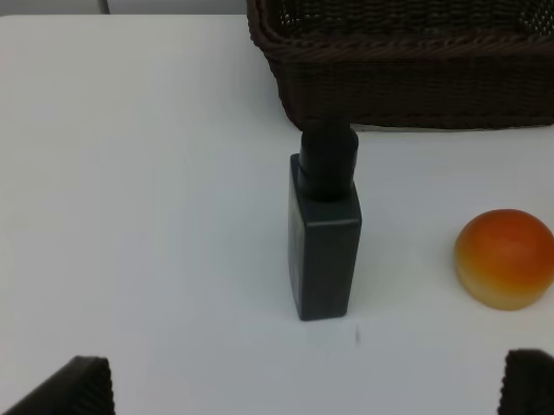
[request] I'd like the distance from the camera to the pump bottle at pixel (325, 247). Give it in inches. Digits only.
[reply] 14.1
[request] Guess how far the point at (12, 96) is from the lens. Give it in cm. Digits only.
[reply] 59.2
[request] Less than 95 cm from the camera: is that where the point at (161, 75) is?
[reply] Yes
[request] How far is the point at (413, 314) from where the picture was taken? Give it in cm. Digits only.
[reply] 44.1
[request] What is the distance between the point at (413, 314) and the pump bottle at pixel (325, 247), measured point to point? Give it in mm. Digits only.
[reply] 119
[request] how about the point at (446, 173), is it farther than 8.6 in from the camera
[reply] Yes
